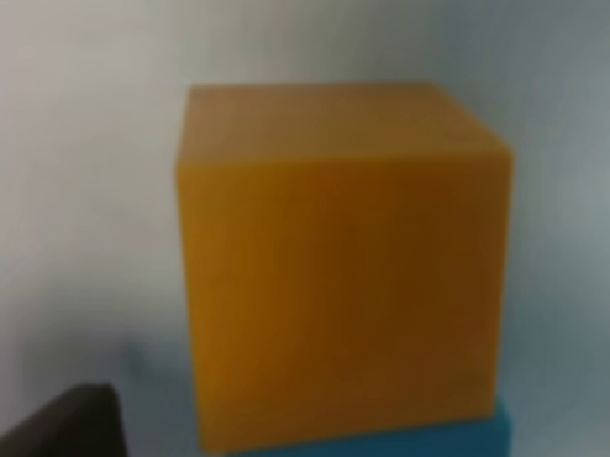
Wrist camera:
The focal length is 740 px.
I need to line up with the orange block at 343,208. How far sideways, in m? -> 0.011 m left
